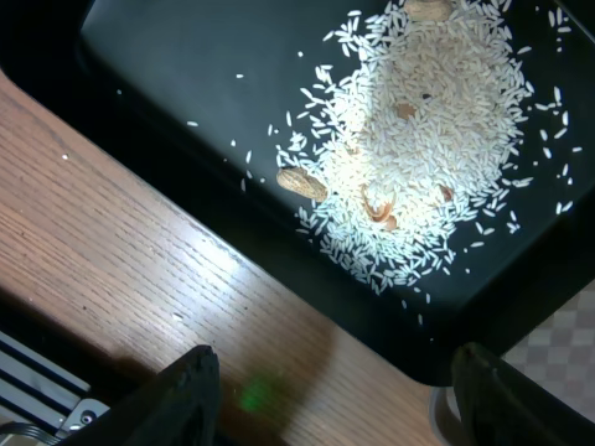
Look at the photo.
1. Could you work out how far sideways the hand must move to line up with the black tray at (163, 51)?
Left by 83mm.
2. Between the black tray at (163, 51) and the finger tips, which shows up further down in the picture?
The finger tips.
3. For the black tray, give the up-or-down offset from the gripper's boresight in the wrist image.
Up by 62mm.
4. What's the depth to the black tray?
Approximately 197mm.
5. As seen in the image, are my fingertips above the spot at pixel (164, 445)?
Yes.
